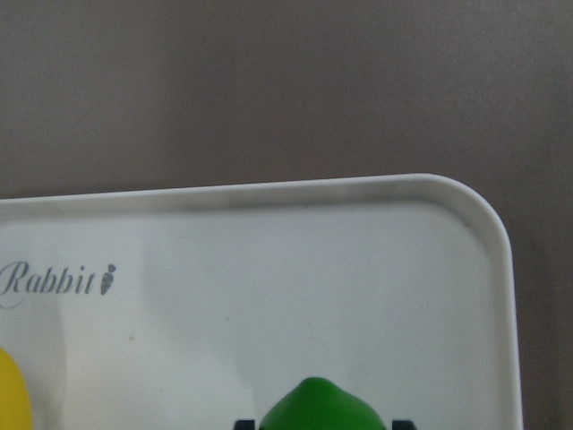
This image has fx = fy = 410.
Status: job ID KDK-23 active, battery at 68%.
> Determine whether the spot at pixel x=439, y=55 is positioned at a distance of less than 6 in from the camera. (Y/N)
N.
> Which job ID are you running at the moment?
KDK-23
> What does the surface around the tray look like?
It is a plain, dark grey-brown surface.
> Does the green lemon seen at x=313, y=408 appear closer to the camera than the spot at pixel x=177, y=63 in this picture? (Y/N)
Y.
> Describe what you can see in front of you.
A white tray with a raised rim and rounded corner sits on a dark grey-brown surface, with the word 'Rabbit' and a small carrot-like mark printed on it. A rounded green object is partly visible at the bottom edge, with small dark shapes on either side of it. Part of a yellow object shows at the lower left.
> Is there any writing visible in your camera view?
Yes, there is a word printed in decorative lettering.
